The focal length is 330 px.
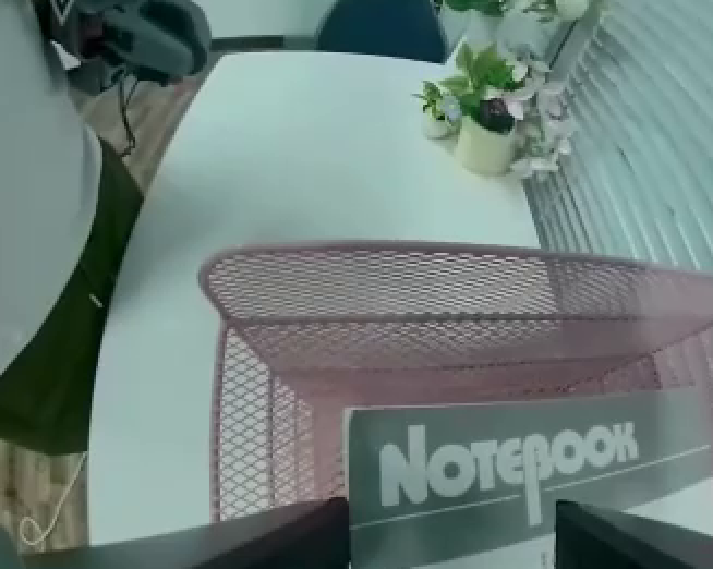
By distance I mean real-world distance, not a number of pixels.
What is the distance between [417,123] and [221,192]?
0.35m

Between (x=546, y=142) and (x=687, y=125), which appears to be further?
(x=546, y=142)

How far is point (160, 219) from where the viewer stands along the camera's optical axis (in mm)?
480

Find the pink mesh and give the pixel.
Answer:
(408, 297)

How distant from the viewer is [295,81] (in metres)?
0.65

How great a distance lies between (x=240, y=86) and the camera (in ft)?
2.12

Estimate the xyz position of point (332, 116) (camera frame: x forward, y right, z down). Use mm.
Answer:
(585, -53, -300)

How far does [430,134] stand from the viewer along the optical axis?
545 mm

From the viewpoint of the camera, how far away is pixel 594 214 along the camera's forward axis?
13.61 inches

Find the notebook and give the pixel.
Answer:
(474, 537)

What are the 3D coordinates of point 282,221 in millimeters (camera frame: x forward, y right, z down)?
(470, -103, -87)

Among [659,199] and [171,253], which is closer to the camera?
[659,199]

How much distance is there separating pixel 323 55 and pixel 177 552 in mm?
866

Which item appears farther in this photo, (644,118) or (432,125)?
(432,125)

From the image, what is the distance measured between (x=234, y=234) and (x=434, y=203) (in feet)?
0.94

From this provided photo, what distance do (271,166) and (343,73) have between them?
1.020 feet

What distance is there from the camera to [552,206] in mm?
439

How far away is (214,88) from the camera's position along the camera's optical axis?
64.7 centimetres

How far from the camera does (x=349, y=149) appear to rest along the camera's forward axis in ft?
1.78
